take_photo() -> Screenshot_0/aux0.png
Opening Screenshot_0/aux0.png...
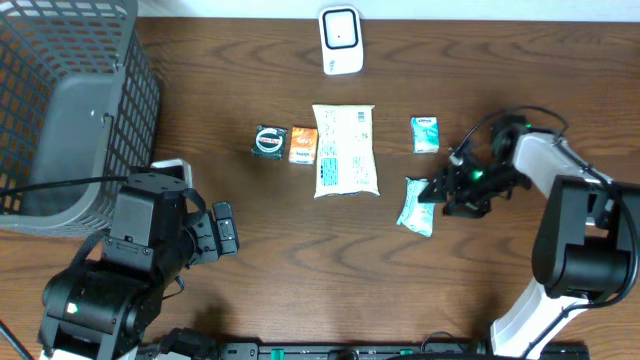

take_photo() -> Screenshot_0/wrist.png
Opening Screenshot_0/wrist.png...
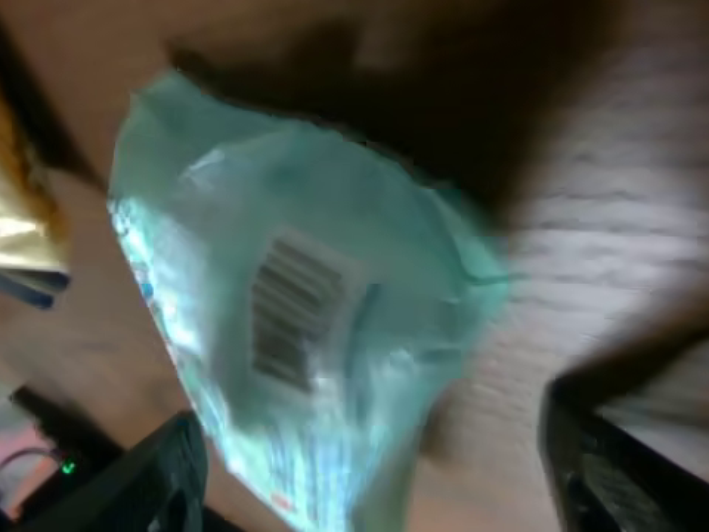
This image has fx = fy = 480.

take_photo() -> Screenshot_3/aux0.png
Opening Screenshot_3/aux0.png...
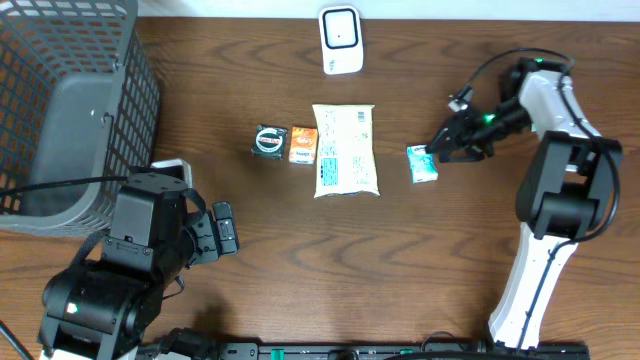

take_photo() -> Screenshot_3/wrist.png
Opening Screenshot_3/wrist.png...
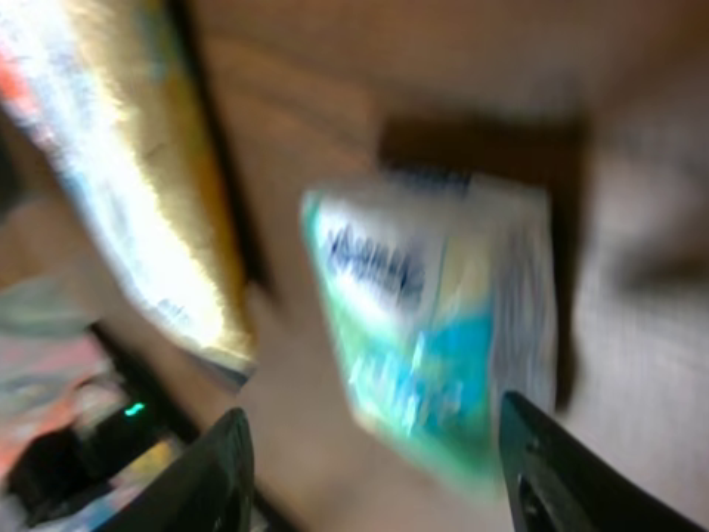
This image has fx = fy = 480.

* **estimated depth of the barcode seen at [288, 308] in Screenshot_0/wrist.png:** 7.0cm
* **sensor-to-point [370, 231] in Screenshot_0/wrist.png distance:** 6.7cm
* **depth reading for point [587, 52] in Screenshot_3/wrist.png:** 7.9cm
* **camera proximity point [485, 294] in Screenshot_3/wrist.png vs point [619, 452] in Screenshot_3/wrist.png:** point [485, 294] in Screenshot_3/wrist.png
